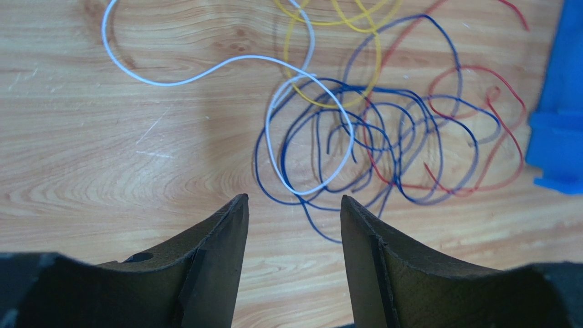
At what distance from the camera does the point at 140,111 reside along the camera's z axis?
208 millimetres

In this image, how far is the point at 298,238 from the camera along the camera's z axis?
26.9 centimetres

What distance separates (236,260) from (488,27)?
30.6cm

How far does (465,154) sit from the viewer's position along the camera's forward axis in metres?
0.301

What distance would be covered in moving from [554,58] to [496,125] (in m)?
0.086

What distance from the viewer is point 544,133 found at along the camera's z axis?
30.3 centimetres

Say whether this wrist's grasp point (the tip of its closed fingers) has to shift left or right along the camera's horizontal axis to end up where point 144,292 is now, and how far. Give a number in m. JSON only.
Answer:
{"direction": "left", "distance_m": 0.024}

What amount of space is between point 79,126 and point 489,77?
0.355 meters

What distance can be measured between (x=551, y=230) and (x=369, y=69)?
0.329 metres

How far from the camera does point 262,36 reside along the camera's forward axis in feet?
0.720

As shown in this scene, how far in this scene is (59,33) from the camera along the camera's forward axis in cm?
18.5

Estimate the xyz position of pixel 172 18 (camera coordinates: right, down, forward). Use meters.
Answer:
(-0.084, -0.101, 0.201)

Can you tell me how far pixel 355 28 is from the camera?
0.781 feet

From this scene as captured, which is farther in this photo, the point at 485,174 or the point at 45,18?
the point at 485,174

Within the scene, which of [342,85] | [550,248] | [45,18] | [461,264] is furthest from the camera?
[550,248]

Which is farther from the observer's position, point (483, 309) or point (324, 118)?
point (324, 118)

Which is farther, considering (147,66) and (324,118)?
(324,118)

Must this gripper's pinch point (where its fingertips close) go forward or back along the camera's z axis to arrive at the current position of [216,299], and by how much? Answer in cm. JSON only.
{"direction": "back", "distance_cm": 5.9}

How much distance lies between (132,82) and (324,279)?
235 millimetres

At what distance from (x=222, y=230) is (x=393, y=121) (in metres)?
0.212

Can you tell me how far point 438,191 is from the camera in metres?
0.302

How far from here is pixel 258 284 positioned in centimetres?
26.8

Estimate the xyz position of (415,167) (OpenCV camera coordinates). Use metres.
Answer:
(0.116, 0.001, 0.286)

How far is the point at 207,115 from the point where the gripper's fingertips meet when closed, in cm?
11.4

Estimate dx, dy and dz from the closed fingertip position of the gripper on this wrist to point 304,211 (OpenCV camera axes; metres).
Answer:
(0.009, 0.021, 0.115)

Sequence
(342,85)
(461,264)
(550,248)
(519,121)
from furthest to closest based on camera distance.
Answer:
(550,248) > (519,121) > (342,85) > (461,264)

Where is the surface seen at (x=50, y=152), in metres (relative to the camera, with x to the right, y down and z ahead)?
(-0.167, -0.009, 0.199)
